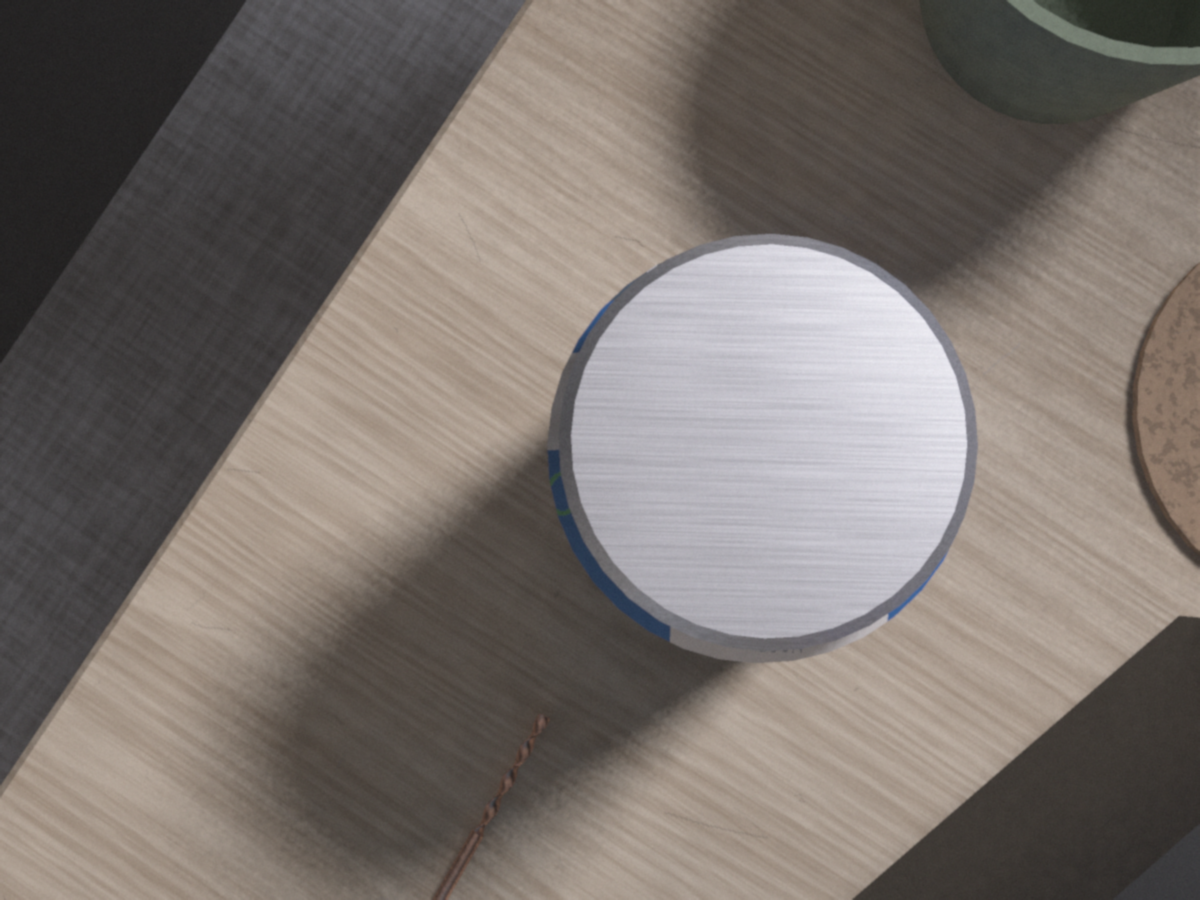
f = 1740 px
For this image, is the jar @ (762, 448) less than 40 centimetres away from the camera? Yes
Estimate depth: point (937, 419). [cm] Approximately 25.8 centimetres
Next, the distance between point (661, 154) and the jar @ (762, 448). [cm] Approximately 15.7 centimetres
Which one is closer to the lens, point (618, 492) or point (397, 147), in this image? Point (618, 492)
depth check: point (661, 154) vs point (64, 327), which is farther Point (64, 327)
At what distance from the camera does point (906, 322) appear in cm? Approximately 25.9 centimetres
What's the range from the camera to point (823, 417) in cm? Approximately 25.9 centimetres
